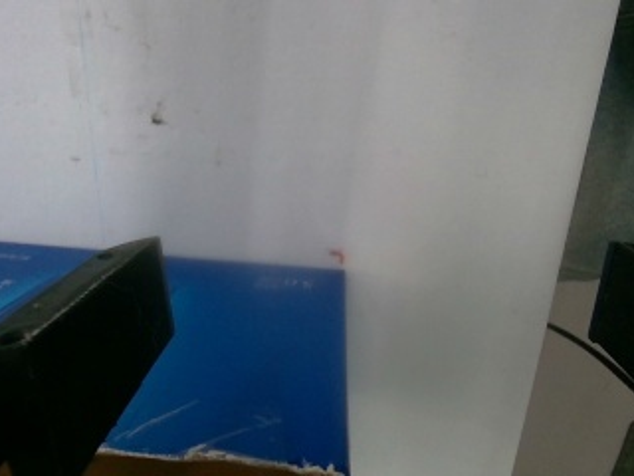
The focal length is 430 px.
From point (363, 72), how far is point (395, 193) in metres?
0.073

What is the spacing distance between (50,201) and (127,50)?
10.7 cm

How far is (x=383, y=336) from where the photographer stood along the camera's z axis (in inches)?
11.52

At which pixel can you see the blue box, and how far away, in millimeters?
(244, 365), 175 millimeters

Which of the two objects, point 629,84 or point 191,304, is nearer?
point 191,304

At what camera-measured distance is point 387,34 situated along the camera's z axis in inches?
9.36

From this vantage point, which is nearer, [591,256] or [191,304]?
[191,304]

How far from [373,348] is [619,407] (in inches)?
43.40

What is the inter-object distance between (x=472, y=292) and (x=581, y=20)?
0.557ft

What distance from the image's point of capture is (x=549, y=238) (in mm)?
266

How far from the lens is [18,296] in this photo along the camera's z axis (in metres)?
0.211

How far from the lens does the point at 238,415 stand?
14.7cm

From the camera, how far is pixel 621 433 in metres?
1.070

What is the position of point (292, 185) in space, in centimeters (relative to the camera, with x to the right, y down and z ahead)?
(-1.5, -3.2, 26.6)

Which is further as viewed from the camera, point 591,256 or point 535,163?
point 591,256

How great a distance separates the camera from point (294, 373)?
172mm

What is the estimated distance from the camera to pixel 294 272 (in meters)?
0.270

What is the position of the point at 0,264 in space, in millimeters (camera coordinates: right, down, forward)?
(-176, 15, 247)
